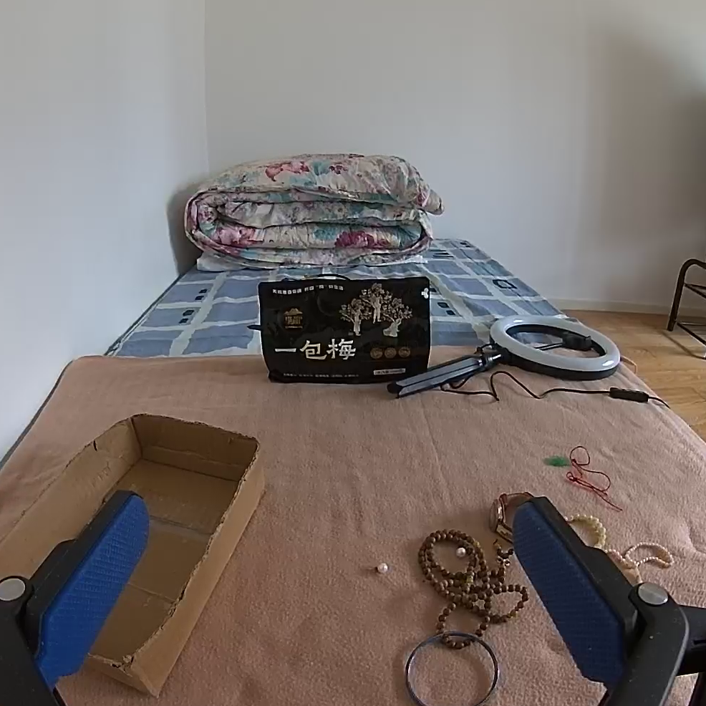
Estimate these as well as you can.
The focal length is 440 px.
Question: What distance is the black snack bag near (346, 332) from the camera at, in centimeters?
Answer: The camera is 61.4 cm from the black snack bag near (346, 332).

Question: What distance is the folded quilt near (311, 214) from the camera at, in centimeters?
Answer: The camera is 121.6 cm from the folded quilt near (311, 214).

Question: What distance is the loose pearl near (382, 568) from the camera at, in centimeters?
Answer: The camera is 34.9 cm from the loose pearl near (382, 568).

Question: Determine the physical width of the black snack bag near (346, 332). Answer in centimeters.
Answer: 15.3 cm or so.

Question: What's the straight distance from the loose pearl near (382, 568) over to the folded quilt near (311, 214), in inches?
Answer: Straight line: 42.1 in.

